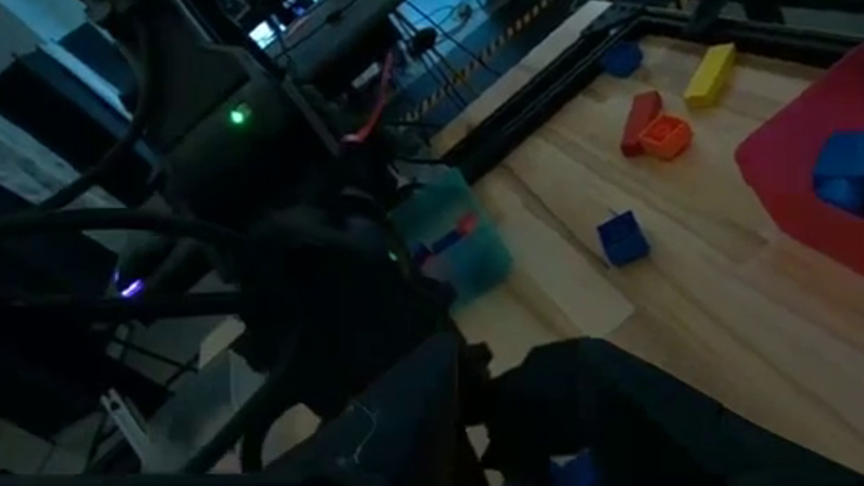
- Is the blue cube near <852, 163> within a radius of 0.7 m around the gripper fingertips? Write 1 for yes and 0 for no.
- 1
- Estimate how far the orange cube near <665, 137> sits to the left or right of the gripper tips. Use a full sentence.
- I need to move sideways to line up with the orange cube near <665, 137>, and the move is 0.159 m right.
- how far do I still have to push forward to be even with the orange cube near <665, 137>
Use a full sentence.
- The forward offset of the orange cube near <665, 137> from the gripper's fingertips along the gripper's axis is 0.404 m.
